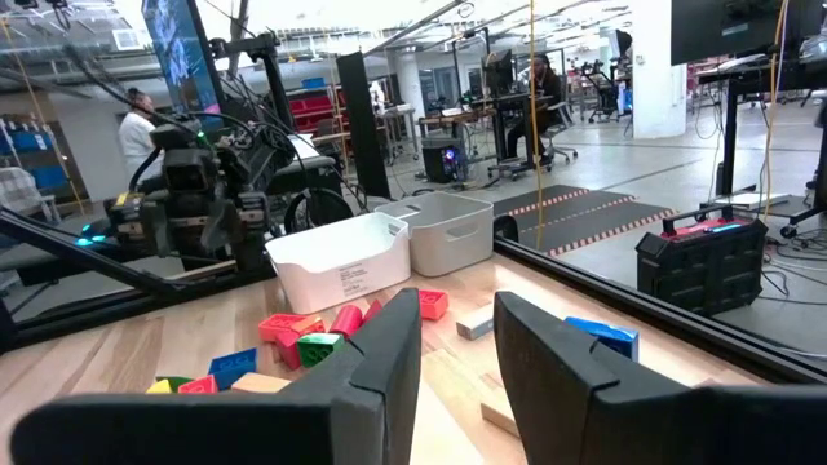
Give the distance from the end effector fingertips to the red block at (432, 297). 403 mm.
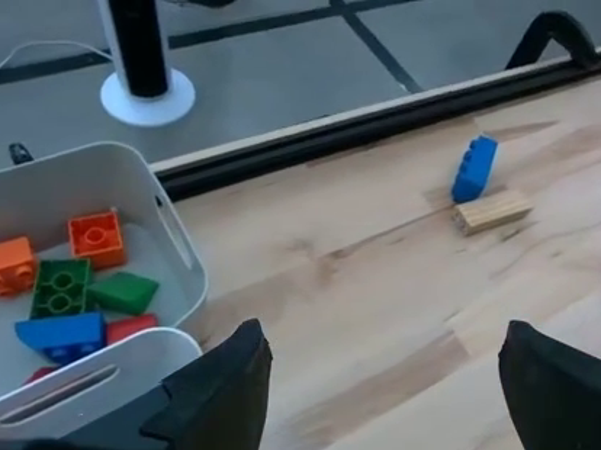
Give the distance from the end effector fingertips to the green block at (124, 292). 258 mm.
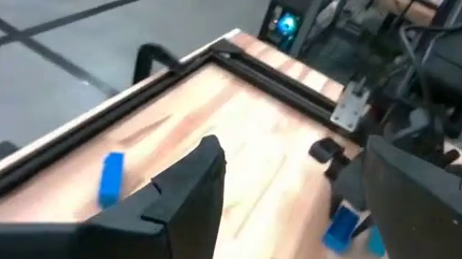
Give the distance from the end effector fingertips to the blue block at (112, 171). 377 mm.
